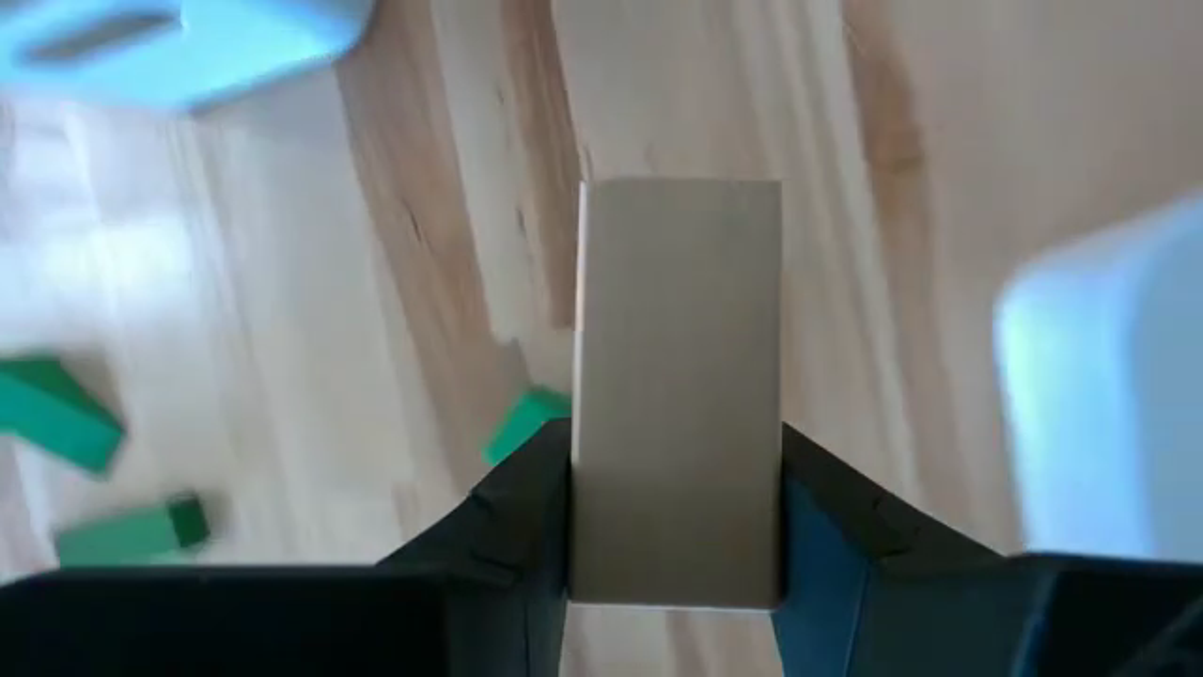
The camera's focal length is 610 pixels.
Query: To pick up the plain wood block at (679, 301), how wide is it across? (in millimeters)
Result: 29 mm
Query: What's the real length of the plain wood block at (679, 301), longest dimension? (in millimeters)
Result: 60 mm
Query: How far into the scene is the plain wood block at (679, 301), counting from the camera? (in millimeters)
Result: 87 mm
